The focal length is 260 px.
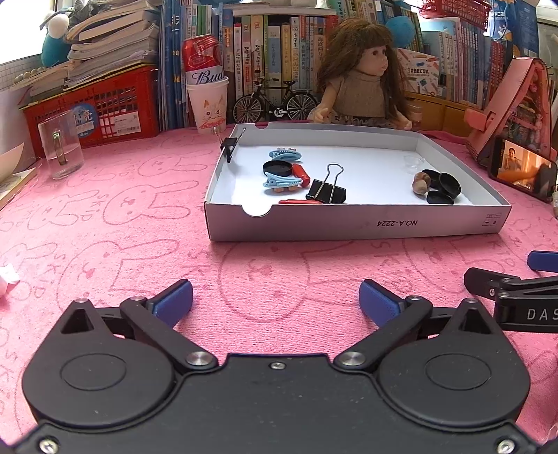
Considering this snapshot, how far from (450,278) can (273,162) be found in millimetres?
225

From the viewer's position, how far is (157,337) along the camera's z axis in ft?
0.22

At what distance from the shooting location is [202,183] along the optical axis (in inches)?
11.16

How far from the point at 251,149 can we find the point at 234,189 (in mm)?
125

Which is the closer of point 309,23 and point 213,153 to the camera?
point 213,153

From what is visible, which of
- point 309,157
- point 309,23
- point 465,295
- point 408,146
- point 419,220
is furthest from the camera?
point 309,23

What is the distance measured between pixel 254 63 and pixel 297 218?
0.42 meters

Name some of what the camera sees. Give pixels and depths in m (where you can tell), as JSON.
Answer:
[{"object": "shallow white cardboard tray", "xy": [356, 218], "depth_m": 0.185}, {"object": "small black binder clip", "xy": [228, 145], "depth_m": 0.281}, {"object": "thin red stick", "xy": [293, 202]}, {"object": "large black metal binder clip", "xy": [327, 190], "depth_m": 0.238}, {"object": "round black lid", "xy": [277, 168]}]

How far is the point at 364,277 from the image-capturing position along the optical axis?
0.17 m

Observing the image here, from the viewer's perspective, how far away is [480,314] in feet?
0.23

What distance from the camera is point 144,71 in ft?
1.24

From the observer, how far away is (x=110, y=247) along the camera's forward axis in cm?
19.0

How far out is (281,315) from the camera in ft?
0.48

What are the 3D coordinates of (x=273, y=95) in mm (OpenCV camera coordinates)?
(-8, -253, 487)

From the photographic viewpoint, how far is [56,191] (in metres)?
0.28

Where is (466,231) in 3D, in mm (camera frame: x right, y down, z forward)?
(178, 11, 198)

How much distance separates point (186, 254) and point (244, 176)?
12.9 cm

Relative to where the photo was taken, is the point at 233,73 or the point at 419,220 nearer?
the point at 419,220
